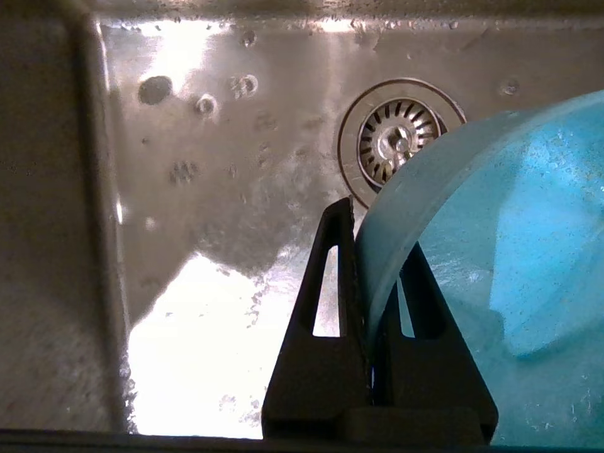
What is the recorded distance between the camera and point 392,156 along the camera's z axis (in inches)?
13.03

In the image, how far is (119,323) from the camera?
0.293m

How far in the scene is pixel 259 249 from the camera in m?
0.304

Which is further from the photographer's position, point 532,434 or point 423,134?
point 423,134

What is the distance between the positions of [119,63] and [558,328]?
315mm

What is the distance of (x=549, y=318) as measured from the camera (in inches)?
5.99

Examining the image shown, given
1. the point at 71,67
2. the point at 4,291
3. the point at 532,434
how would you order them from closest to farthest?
the point at 532,434
the point at 4,291
the point at 71,67

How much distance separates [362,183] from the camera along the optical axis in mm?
323

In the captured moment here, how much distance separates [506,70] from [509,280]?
0.829 feet

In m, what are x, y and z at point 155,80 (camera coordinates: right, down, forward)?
(-0.106, -0.106, 0.301)

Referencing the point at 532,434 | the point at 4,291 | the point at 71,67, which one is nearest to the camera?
the point at 532,434

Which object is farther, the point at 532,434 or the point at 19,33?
the point at 19,33

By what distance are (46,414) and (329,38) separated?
30.7 centimetres

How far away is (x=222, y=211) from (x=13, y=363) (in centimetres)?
15.2

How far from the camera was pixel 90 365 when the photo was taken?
263 mm

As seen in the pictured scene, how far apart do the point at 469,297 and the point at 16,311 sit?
0.206 meters

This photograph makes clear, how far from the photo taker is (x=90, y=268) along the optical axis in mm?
277

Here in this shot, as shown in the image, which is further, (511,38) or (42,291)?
(511,38)

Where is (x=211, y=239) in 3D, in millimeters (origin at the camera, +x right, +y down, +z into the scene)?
(-66, 9, 299)

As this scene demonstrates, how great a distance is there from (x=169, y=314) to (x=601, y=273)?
25.9cm

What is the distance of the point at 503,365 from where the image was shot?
0.153 metres

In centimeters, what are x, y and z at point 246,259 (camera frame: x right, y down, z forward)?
(-4.1, 2.4, 30.2)

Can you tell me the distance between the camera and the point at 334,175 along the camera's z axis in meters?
0.316
